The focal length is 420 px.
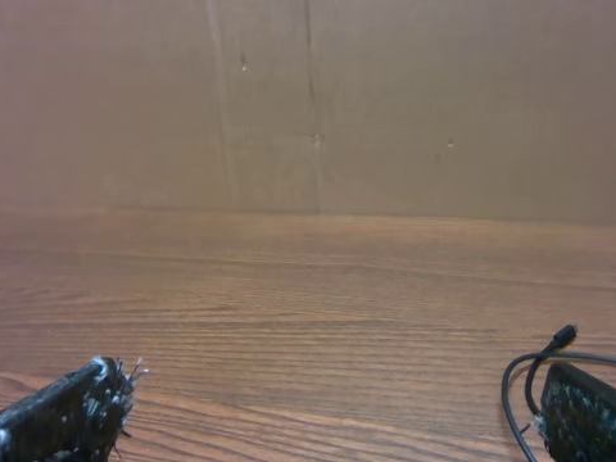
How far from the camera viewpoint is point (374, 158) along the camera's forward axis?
23.83 inches

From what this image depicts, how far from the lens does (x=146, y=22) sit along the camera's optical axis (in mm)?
613

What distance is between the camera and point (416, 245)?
535mm

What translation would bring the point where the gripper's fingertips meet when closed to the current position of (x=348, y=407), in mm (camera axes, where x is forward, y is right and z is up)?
(220, 24, -100)

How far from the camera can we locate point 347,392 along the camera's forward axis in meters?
0.329

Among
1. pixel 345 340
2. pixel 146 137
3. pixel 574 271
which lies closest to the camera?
pixel 345 340

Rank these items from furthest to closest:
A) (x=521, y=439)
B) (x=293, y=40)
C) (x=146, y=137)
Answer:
(x=146, y=137)
(x=293, y=40)
(x=521, y=439)

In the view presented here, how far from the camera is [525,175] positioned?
1.828 feet

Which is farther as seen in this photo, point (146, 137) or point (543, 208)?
point (146, 137)

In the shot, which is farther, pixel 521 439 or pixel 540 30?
pixel 540 30

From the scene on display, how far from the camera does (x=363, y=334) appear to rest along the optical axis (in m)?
0.389

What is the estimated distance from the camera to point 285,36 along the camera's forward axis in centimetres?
56.9

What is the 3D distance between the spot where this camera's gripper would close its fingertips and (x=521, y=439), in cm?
24.9

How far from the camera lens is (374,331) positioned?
1.285 feet

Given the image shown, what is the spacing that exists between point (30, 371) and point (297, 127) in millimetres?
428

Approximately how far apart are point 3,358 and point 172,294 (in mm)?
157

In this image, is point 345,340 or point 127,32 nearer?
point 345,340

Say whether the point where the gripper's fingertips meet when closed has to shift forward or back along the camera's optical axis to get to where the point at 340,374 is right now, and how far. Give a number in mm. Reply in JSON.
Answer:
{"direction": "forward", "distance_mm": 252}

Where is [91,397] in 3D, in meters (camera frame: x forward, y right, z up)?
(0.087, -0.043, -0.033)

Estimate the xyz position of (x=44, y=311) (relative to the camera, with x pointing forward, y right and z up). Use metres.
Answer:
(0.476, -0.286, -0.087)

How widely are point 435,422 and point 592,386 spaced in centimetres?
24.8

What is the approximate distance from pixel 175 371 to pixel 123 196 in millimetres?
471

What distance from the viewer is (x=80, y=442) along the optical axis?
84 millimetres

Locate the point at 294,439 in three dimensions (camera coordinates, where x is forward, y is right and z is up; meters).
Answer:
(0.295, -0.009, -0.147)

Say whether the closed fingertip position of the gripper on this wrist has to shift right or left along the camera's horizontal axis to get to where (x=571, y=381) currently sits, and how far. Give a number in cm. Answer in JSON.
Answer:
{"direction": "right", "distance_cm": 4.5}

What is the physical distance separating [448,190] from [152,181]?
48.6 cm

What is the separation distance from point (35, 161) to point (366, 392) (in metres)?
0.732
